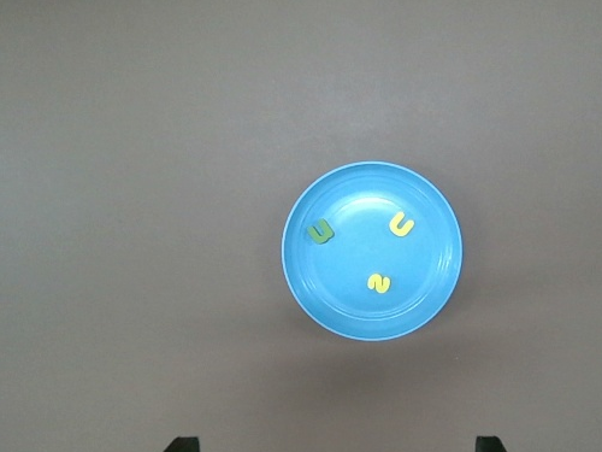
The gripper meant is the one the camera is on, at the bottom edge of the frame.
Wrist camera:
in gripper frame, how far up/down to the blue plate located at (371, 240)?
up by 64 mm
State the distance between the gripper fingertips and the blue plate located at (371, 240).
375 mm
